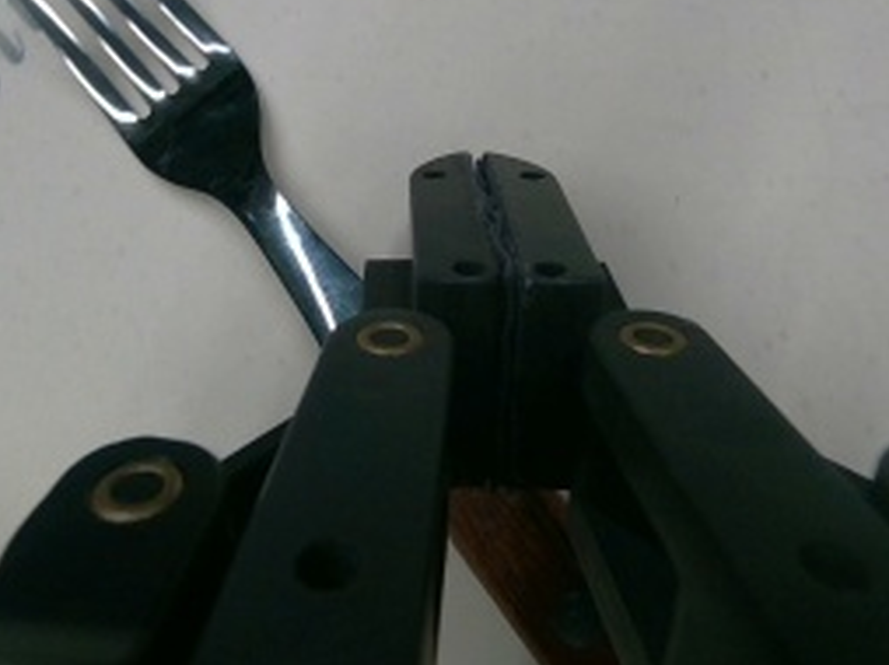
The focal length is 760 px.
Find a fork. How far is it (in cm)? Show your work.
Position in the image: (194, 120)
Edges: (131, 143), (239, 59)
Size in pixels = sqrt((239 - 131)^2 + (143 - 59)^2) = 137 px
Real size ≈ 2.3 cm
Depth = focal length * real size / size in pixels = 760 * 2.3 / 137 = 12.8 cm
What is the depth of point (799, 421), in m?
0.09
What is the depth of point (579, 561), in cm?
8.0
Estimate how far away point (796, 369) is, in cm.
9.6
